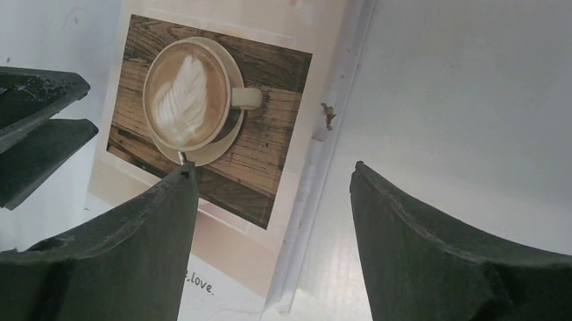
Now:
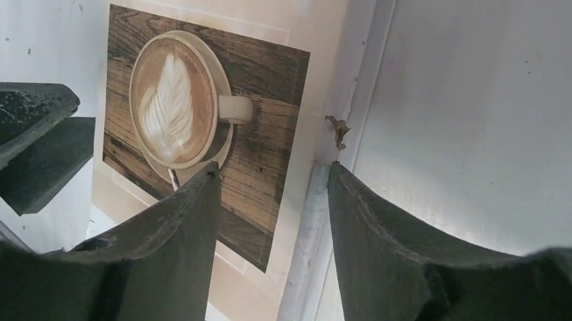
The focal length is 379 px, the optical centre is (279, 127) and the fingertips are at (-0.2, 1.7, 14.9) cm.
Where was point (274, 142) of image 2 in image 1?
[279, 122]
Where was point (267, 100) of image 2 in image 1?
[275, 89]
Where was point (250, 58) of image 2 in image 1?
[263, 58]
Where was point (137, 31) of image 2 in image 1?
[158, 37]
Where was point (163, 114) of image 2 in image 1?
[177, 105]
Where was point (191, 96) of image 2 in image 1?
[206, 89]
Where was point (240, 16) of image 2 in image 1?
[255, 27]
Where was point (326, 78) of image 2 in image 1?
[323, 73]
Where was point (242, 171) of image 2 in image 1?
[249, 148]
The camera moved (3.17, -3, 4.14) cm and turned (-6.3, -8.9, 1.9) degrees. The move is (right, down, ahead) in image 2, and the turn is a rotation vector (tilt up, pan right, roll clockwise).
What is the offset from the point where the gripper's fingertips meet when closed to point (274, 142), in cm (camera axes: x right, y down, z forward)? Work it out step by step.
Match in image 1: (279, 122)
Lens distortion: small
Without the rotation = (279, 122) rotated by (6.3, 8.9, -1.9) degrees = (338, 79)
Disparity in x = 338 - 274 = 64 px
Pixels from centre = 338 - 279 = 59 px
Depth = (focal length × move right - pixels from centre × move ahead) / disparity = (379 × 3.17 - 59 × 4.14) / 64 = (1201.43 - 244.26) / 64 = 957.17 / 64 = 15.0 cm
Right of the camera = (x - centre x) × depth / focal length = (274 - 279) × 15.0 / 379 = -0.2 cm
Down from the camera = (y - centre y) × depth / focal length = (142 - 127) × 15.0 / 379 = 0.6 cm
Offset = (right, down, depth) - fingertips = (-0.2, 0.6, 15.0) - (-0.2, 1.7, 14.9) = (0.0, -1.1, 0.1) cm
Is that point where the fingertips would close? maybe
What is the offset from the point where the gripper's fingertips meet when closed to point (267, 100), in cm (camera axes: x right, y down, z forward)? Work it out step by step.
Match in image 1: (275, 89)
Lens distortion: small
Without the rotation = (275, 89) rotated by (6.3, 8.9, -1.9) degrees = (333, 45)
Disparity in x = 333 - 267 = 66 px
Pixels from centre = 333 - 279 = 54 px
Depth = (focal length × move right - pixels from centre × move ahead) / disparity = (379 × 3.17 - 54 × 4.14) / 66 = (1201.43 - 223.56) / 66 = 977.87 / 66 = 14.8 cm
Right of the camera = (x - centre x) × depth / focal length = (267 - 279) × 14.8 / 379 = -0.5 cm
Down from the camera = (y - centre y) × depth / focal length = (100 - 127) × 14.8 / 379 = -1.1 cm
Offset = (right, down, depth) - fingertips = (-0.5, -1.1, 14.8) - (-0.2, 1.7, 14.9) = (-0.3, -2.8, -0.1) cm
Is that point where the fingertips would close? no
